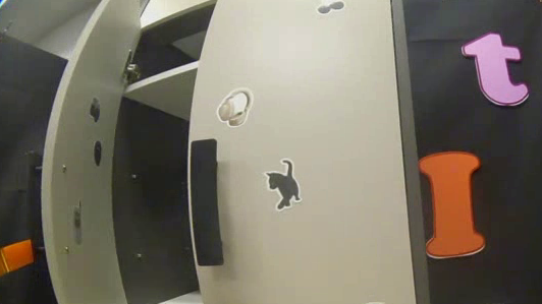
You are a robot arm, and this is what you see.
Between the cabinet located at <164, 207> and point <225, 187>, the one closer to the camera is point <225, 187>.
